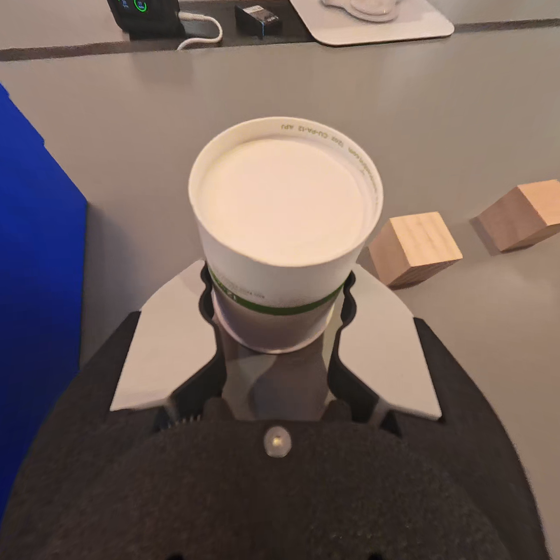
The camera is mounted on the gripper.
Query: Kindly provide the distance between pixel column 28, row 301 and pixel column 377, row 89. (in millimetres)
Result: 385
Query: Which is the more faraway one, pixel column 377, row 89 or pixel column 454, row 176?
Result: pixel column 377, row 89
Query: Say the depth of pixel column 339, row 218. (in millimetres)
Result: 74
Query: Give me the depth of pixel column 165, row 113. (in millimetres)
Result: 247
